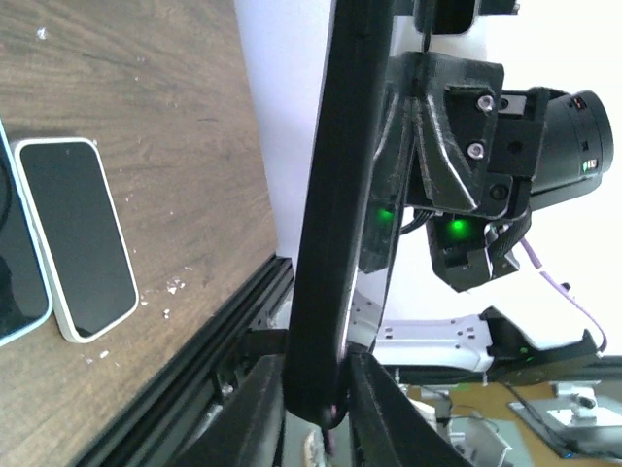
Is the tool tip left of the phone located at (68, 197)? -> No
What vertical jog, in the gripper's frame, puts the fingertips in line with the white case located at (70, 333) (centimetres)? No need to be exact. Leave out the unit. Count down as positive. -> 11
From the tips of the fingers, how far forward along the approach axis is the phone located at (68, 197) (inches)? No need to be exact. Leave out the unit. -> 8
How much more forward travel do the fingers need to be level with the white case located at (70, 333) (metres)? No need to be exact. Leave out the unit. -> 0.15
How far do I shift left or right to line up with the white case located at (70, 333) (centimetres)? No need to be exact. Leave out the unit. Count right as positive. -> -18
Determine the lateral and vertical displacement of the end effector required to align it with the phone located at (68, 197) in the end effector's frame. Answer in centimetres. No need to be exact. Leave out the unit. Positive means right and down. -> (-19, 2)
